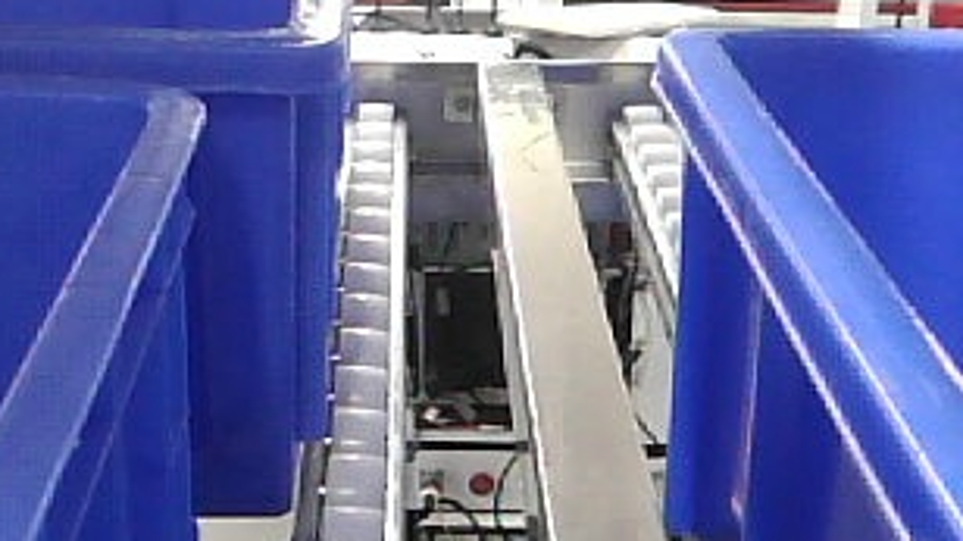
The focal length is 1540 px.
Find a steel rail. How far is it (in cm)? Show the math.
Pixel: (576, 429)
Edge pixels: (540, 482), (644, 457)
Size in the image = √((644 − 540)² + (482 − 457)²) = 107 px
Real size ≈ 3.9 cm
Distance from the camera = focal length × real size / size in the image = 1540 × 3.9 / 107 = 56.1 cm
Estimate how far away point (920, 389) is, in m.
0.25
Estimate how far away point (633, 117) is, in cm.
96.5
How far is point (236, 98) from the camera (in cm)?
44.6
